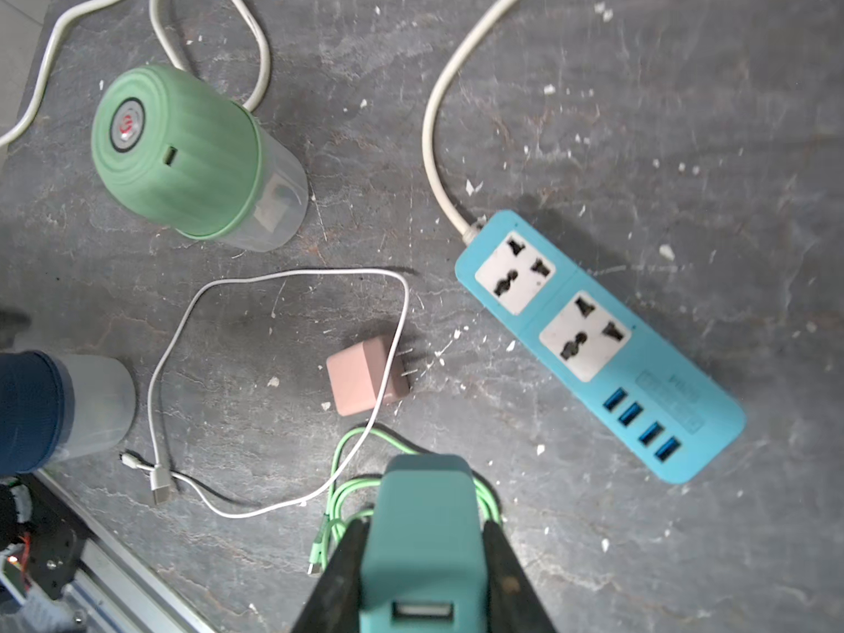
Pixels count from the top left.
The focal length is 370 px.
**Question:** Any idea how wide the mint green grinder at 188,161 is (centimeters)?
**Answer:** 8.1 centimeters

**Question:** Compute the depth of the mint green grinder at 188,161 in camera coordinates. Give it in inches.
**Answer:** 8.0 inches

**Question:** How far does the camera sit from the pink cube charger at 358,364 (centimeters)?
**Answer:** 24.5 centimeters

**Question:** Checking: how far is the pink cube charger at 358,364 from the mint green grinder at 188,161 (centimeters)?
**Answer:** 14.3 centimeters

